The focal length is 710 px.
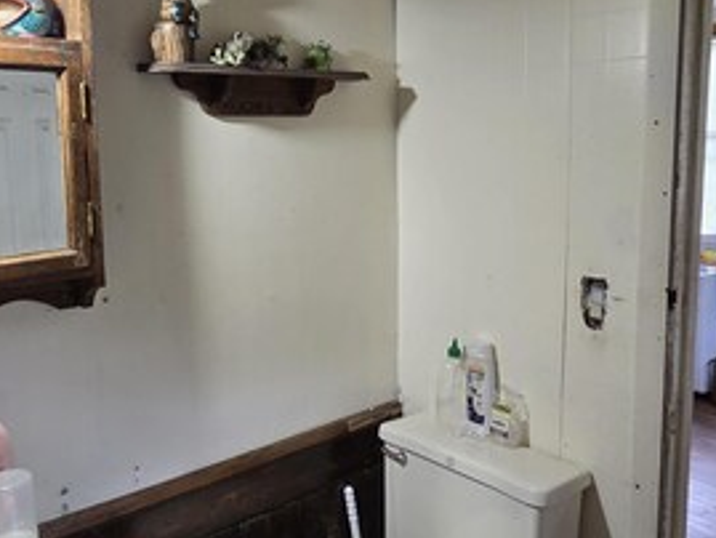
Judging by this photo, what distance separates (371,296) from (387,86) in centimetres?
57

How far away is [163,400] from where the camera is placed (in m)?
1.57

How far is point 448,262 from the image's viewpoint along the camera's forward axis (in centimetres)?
187

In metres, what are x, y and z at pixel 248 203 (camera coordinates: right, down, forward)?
(-0.26, -0.16, 1.65)

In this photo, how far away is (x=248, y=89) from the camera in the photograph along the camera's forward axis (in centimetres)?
157

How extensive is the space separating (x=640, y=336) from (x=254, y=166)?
0.91 meters

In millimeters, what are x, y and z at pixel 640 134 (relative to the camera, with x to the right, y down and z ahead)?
(562, -275, 1439)

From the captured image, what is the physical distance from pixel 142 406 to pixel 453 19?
1.17 metres

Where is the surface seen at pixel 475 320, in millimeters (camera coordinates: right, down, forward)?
(290, 125, 1827)

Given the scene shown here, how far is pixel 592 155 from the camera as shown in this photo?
1520 millimetres

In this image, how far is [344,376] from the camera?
6.34 ft

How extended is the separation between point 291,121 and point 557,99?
0.62 meters

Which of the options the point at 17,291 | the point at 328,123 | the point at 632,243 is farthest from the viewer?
the point at 328,123

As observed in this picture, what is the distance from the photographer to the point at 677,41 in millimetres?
1416

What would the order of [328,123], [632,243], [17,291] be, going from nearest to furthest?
[17,291]
[632,243]
[328,123]

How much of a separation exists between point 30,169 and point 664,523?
57.2 inches

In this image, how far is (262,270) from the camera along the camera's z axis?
1.70 metres

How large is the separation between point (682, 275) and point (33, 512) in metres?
1.35

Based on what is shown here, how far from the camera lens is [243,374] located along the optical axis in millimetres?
1713

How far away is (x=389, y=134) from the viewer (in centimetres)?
192

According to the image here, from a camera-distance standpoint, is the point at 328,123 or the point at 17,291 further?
the point at 328,123

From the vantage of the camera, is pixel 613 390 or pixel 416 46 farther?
pixel 416 46

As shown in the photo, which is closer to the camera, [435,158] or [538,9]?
[538,9]
